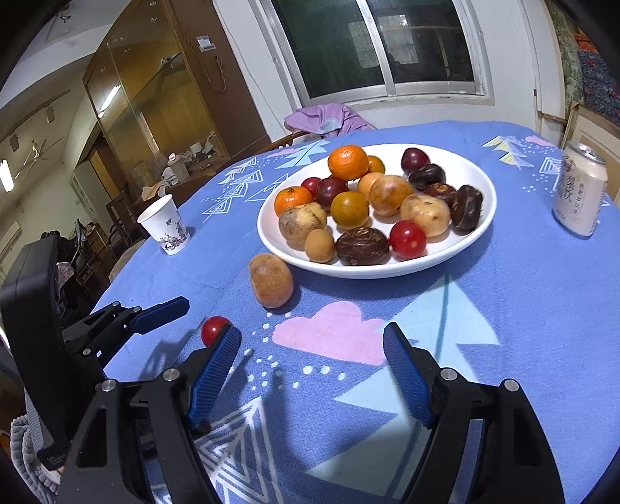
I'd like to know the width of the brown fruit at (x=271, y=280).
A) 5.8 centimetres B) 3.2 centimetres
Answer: B
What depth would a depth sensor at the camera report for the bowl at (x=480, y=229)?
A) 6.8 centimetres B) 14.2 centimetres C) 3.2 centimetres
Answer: B
